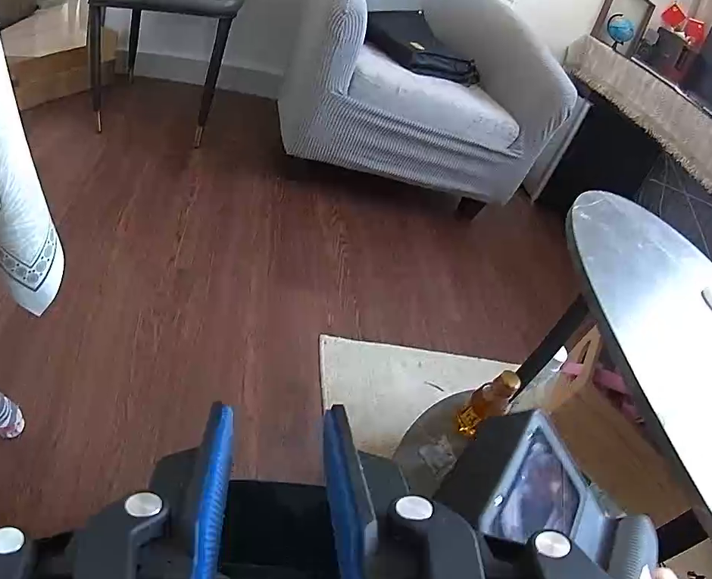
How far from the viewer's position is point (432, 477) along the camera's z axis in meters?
0.590

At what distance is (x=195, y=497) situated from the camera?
8.0cm

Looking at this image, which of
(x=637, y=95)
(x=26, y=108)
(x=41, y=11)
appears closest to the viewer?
(x=26, y=108)

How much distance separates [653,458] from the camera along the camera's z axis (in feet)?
1.133

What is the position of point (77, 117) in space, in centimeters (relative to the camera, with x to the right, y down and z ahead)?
(-80.6, -52.4, 113.5)

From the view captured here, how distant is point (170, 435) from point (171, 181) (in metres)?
0.670

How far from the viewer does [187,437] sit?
0.641m

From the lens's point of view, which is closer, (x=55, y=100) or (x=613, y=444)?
(x=613, y=444)

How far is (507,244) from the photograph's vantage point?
1407 mm

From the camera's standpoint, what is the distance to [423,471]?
594 mm

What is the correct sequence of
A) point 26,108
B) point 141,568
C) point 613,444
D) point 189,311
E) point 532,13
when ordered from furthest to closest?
point 532,13 → point 26,108 → point 189,311 → point 613,444 → point 141,568

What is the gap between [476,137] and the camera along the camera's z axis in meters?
1.113

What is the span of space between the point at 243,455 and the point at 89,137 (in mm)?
978

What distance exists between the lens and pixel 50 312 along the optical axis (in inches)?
27.06

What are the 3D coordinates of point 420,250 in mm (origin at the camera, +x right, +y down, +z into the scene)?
(169, -100, 1199)

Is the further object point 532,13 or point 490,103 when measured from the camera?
point 532,13

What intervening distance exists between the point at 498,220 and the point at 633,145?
71.9cm

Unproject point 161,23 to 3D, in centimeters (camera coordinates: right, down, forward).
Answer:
(-62.9, -93.1, 131.1)

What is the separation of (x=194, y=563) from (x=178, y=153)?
48.91 inches

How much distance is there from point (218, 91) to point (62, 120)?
58.0 centimetres

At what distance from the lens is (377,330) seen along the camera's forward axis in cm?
94.3

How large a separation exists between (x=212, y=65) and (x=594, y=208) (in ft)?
3.335

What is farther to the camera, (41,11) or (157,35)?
(41,11)
